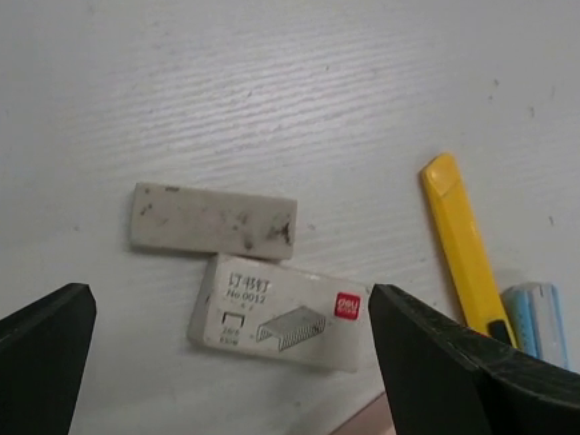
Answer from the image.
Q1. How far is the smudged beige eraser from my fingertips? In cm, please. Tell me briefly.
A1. 3.2 cm, roughly.

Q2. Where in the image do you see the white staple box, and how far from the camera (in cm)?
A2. (280, 316), 17.0 cm

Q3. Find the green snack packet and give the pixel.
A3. I can't find the green snack packet in this picture.

